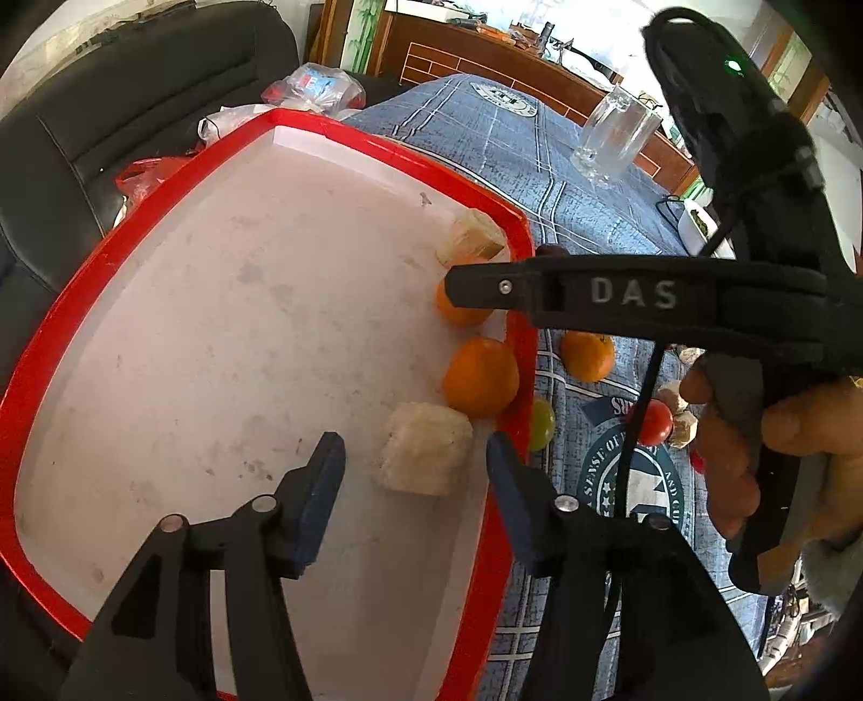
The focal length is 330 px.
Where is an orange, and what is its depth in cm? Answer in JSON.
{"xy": [480, 380], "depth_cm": 13.5}
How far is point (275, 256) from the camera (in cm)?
15.4
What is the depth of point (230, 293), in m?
0.14
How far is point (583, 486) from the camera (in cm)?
15.8
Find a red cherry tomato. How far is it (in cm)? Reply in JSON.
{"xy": [657, 424], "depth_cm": 16.7}
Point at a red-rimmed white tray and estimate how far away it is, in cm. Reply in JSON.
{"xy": [259, 310], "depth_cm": 13.9}
